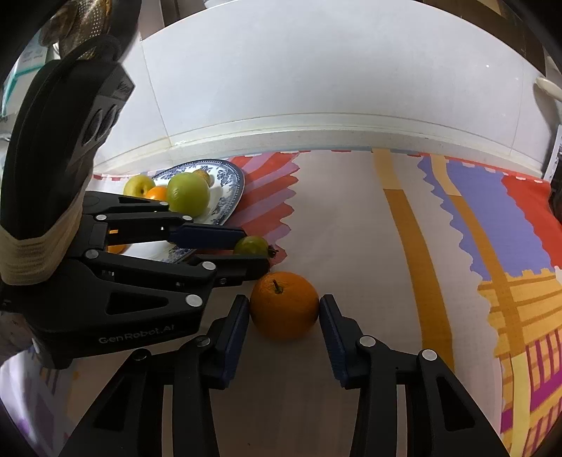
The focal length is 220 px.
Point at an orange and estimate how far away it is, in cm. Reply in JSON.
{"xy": [283, 305], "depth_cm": 10.3}
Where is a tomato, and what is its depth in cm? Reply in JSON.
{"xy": [251, 245], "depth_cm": 14.7}
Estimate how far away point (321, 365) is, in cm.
10.8
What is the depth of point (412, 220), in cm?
17.5
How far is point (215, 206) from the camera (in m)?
0.211
